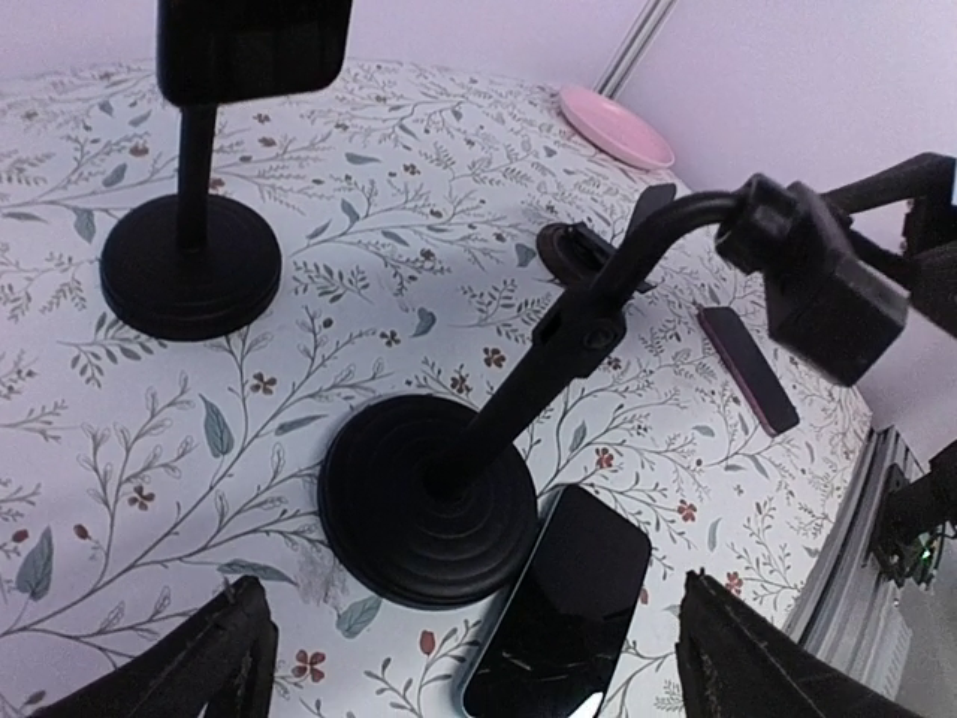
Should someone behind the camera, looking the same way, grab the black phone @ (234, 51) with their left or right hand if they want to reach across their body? Right.
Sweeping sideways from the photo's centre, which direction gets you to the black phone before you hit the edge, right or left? Left.
